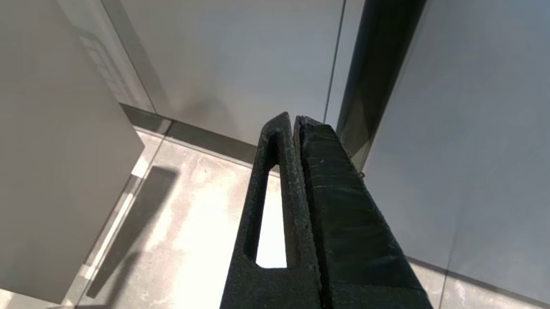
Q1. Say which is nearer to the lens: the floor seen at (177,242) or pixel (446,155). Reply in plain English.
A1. Of the floor seen at (177,242) and pixel (446,155), the one in front from the camera's view is pixel (446,155).

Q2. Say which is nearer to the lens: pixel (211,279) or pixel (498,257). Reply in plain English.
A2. Of pixel (211,279) and pixel (498,257), the one in front from the camera's view is pixel (498,257).

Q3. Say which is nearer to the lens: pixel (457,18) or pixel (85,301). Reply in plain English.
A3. Of pixel (457,18) and pixel (85,301), the one in front from the camera's view is pixel (457,18).

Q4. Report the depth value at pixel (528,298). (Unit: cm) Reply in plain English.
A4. In camera coordinates, pixel (528,298) has a depth of 81.4 cm.

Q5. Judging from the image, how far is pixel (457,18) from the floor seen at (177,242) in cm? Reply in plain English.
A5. A straight line from pixel (457,18) to the floor seen at (177,242) would be 68.0 cm long.

